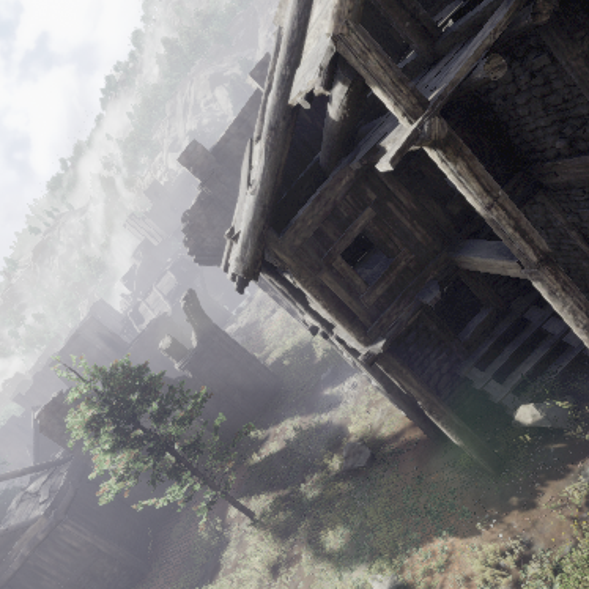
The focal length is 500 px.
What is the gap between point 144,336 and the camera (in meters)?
43.5

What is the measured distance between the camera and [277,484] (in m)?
18.7

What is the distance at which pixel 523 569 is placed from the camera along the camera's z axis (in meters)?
9.30

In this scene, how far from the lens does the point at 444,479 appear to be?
12642 millimetres

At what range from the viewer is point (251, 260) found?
31.9ft

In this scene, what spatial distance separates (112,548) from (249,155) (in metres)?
18.2

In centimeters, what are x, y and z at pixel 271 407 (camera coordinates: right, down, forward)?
(-124, 583, 2509)

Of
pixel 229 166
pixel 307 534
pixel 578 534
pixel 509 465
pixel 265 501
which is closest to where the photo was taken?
pixel 578 534

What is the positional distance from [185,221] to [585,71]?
19443 millimetres

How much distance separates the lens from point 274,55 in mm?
13950

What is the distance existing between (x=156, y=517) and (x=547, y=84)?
79.2 feet

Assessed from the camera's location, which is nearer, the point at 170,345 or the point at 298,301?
the point at 298,301

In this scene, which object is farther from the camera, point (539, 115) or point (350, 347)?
point (350, 347)

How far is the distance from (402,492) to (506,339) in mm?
4886

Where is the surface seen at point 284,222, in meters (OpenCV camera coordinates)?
(-0.30, -1.59, 12.09)

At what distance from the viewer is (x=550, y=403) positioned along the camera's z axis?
1165 cm

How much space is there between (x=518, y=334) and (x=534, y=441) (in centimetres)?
294

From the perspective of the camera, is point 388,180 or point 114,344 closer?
point 388,180

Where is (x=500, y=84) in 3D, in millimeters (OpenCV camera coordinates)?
(3437, -3488, 9543)

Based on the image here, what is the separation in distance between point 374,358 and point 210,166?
55.2ft

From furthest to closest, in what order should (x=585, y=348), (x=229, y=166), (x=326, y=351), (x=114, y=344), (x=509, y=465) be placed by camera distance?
(x=114, y=344) > (x=229, y=166) > (x=326, y=351) > (x=585, y=348) > (x=509, y=465)

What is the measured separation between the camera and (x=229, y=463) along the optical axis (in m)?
17.9

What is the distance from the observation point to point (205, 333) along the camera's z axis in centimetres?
2506
